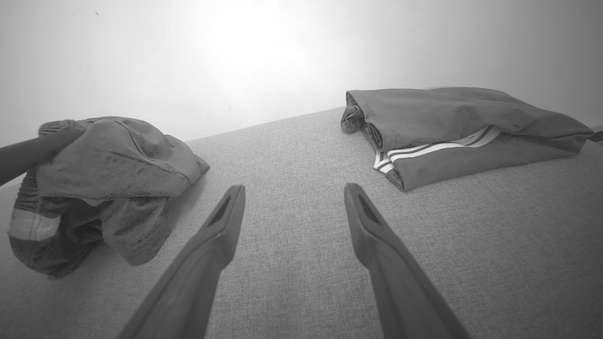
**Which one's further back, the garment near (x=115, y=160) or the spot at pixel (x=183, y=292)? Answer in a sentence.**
The farther one is the garment near (x=115, y=160).

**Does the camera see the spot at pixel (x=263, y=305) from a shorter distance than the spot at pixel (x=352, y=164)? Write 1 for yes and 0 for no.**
1

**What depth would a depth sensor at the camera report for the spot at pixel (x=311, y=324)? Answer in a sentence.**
I'd say 0.150m.

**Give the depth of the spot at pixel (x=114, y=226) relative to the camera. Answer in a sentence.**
It's about 0.194m away.

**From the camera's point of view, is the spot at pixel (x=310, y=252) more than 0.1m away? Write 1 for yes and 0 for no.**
1

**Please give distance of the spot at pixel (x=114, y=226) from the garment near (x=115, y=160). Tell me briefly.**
About 0.053m.

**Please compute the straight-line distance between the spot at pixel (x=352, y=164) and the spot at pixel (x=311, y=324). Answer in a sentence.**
I get 0.165m.

